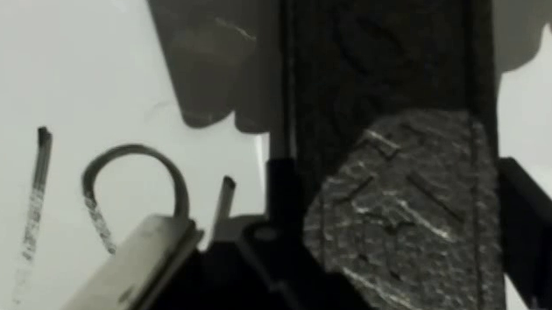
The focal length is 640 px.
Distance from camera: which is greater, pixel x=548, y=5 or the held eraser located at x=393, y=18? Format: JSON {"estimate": "pixel x=548, y=5"}
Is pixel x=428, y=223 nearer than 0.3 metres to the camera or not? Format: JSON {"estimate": true}
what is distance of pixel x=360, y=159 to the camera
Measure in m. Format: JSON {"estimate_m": 0.144}
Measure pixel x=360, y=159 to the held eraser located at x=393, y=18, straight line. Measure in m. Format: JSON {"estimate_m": 0.033}
